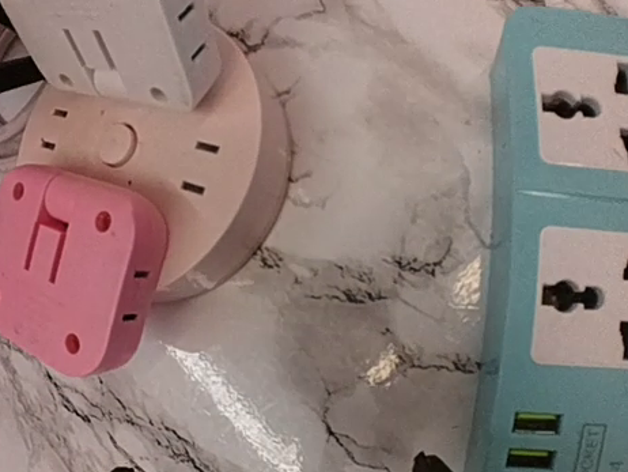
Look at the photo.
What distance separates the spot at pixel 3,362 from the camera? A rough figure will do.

0.18 m.

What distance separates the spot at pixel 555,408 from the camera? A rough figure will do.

0.10 m.

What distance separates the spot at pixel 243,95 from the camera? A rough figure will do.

0.13 m.

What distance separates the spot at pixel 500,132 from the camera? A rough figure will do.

0.13 m.

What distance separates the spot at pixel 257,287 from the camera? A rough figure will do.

0.15 m.

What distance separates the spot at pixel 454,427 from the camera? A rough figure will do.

0.13 m.

